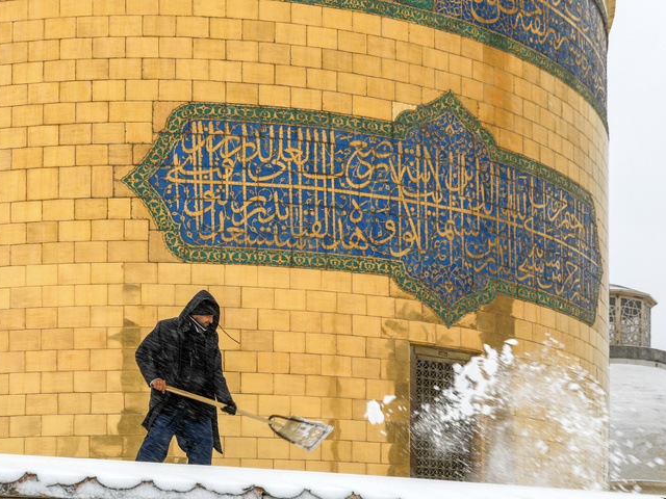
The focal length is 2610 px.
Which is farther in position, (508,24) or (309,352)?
(508,24)

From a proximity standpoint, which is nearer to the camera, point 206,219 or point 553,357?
point 206,219

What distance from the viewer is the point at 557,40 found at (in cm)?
1846

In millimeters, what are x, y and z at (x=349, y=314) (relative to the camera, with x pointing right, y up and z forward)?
(93, -377, 15109)

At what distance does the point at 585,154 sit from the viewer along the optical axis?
19.0 meters

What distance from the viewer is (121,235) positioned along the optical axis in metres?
14.7

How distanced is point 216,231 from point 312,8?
5.57ft

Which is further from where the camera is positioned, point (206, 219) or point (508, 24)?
point (508, 24)

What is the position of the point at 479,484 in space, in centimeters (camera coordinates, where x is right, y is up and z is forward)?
(55, -88, 973)

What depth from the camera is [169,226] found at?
14.7 metres

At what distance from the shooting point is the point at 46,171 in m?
14.9

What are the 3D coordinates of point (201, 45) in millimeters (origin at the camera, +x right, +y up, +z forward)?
(-769, 1195, 15238)

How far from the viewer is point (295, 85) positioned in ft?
50.5

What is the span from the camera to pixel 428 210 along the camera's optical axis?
626 inches

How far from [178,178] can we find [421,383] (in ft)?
6.45

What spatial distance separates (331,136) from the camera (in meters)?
15.5

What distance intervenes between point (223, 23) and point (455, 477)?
10.1 feet

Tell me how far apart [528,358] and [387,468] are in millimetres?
2260

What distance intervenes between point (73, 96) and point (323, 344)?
2042 millimetres

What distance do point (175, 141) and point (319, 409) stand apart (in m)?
1.75

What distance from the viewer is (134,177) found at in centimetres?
1480
